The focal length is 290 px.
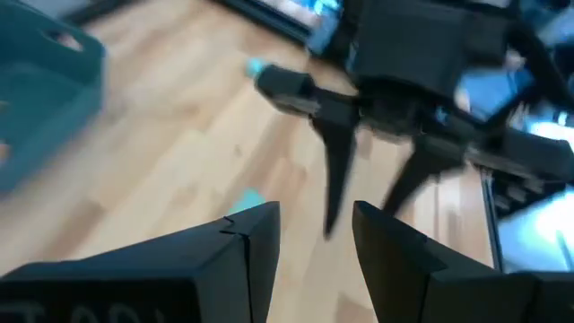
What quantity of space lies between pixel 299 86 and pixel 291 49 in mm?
457

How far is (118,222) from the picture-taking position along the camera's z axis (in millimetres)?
299

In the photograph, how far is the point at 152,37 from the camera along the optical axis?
48.0 centimetres

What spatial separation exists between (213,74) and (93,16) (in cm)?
20.1

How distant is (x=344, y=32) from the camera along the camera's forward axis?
1.910 feet

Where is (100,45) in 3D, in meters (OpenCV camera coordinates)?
(-0.216, -0.136, 0.328)

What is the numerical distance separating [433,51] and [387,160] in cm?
38.0

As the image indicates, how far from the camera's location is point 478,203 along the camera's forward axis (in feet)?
1.705

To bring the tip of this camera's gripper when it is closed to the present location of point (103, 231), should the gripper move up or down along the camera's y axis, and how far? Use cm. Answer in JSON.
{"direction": "down", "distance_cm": 4.8}

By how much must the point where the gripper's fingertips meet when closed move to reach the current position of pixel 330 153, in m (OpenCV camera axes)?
(0.016, -0.026, 0.080)

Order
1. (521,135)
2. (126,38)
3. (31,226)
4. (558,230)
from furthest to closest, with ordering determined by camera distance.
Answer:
(558,230)
(126,38)
(31,226)
(521,135)

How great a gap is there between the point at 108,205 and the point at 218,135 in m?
0.161

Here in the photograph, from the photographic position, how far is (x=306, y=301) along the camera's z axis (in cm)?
31.7

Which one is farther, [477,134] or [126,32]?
[126,32]

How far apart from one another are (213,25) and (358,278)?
50.9cm

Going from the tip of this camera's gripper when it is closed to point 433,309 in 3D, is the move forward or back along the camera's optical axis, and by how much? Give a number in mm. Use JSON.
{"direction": "back", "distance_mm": 54}

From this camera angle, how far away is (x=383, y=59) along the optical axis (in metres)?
0.155

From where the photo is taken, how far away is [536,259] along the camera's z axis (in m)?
1.699

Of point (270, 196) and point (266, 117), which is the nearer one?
point (270, 196)

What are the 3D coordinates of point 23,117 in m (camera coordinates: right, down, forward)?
(-0.302, -0.054, 0.326)

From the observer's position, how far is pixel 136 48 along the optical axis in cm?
45.3

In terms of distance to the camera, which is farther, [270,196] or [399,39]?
[270,196]

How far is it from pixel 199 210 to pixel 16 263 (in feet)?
0.531

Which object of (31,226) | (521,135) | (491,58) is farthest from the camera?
(31,226)

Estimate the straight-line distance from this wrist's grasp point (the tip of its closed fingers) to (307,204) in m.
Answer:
0.286

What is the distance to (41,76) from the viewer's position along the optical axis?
0.363m

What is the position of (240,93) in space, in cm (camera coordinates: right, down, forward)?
(-8.0, -11.5, 47.2)
